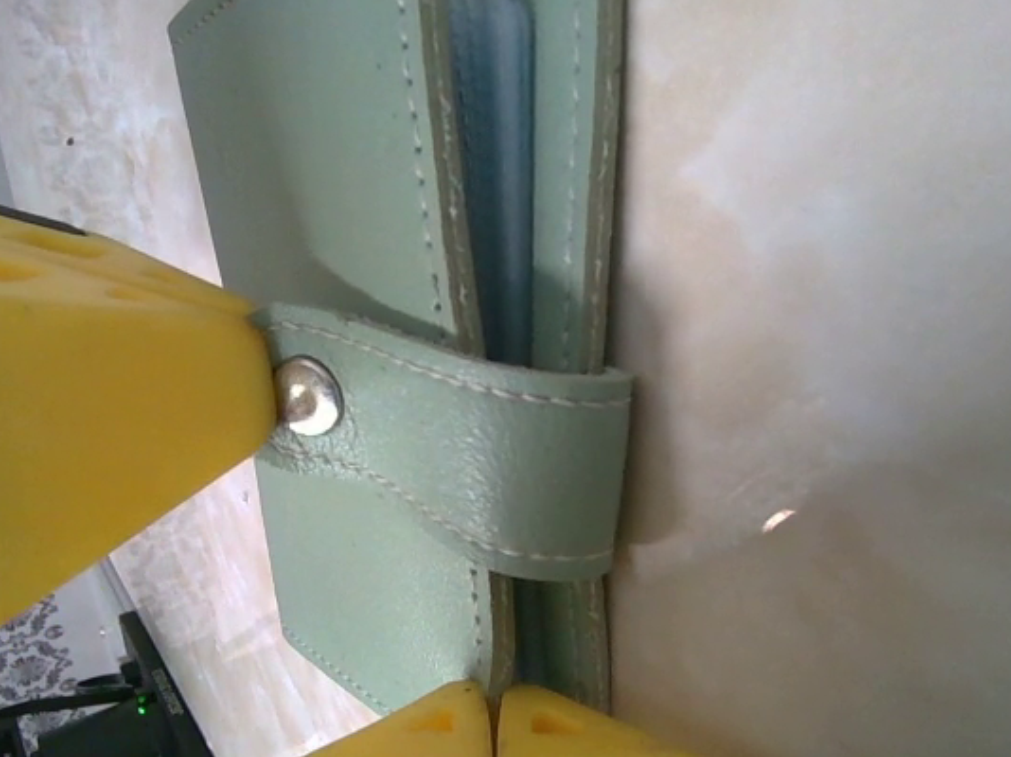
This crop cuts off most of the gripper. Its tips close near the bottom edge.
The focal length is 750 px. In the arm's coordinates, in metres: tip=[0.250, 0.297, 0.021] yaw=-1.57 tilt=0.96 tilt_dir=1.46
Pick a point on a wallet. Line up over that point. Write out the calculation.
Wallet: pixel (404, 140)
Where the gripper would land: (568, 689)
Error right in the picture ~ -0.008 m
Error up in the picture ~ 0.068 m
Picture right, in the arm's axes = (cos(yaw), sin(yaw)) = (cos(-1.57), sin(-1.57)) = (0.001, -1.000)
Picture up, in the arm's axes = (-sin(yaw), cos(yaw)) = (1.000, 0.001)
Move = error right * picture right + error up * picture up = -0.008 * (0.001, -1.000) + 0.068 * (1.000, 0.001) = (0.068, 0.008) m
New position = tip + move = (0.250, 0.297) + (0.068, 0.008) = (0.318, 0.305) m
Length of the move = sqrt(0.068**2 + 0.008**2) = 0.068 m
Already lined up (within 0.02 m)? 0.068 >= 0.02, so no
